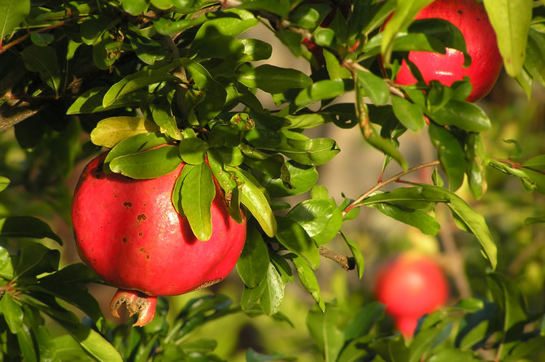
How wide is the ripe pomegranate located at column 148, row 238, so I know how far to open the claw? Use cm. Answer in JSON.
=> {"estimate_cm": 8.1}
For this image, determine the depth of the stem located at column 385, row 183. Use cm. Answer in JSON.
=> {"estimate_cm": 50.7}
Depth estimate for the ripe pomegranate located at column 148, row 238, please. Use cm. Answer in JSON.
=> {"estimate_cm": 41.1}
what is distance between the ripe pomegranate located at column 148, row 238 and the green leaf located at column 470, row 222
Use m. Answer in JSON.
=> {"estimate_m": 0.167}
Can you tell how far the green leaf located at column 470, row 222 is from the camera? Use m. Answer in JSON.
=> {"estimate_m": 0.454}
